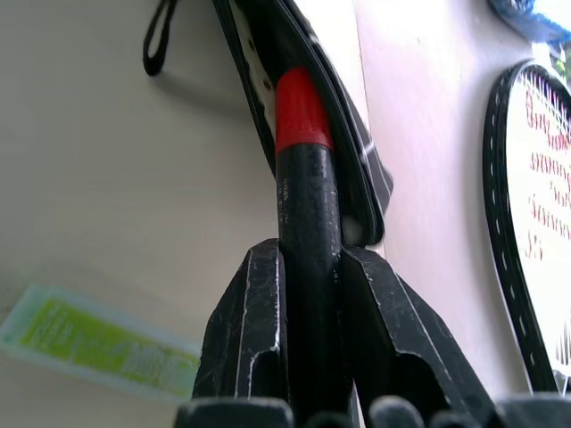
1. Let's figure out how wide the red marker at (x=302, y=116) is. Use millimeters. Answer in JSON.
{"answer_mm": 15}
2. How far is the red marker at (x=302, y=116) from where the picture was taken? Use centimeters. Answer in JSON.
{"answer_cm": 10.6}
